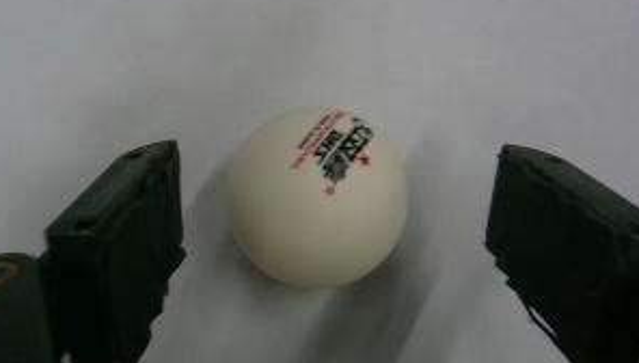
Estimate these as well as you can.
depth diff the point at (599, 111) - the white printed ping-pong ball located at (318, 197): 57 mm
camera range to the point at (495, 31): 149 mm
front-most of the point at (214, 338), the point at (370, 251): the point at (370, 251)
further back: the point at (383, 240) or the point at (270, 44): the point at (270, 44)
